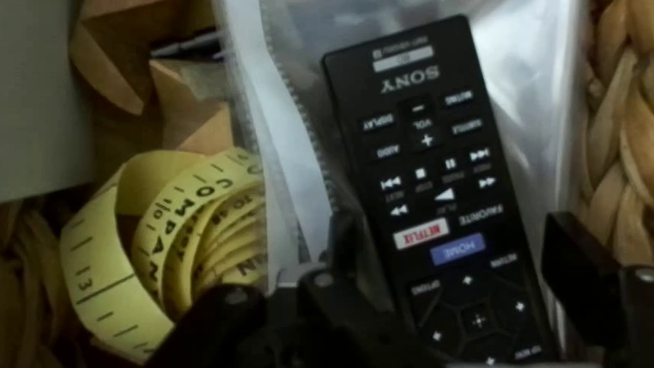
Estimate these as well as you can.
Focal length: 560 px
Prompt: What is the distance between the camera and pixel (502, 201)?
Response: Approx. 15.8cm

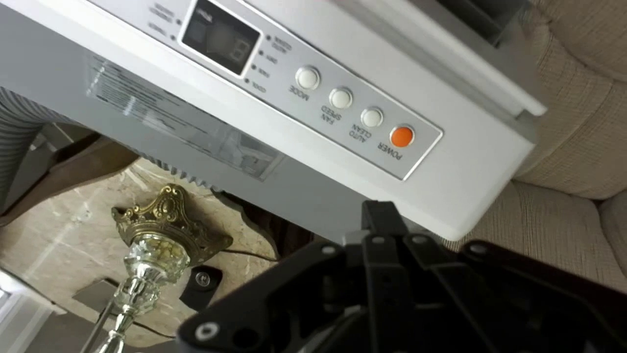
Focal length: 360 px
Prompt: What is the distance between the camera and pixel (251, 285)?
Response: Approx. 10.3cm

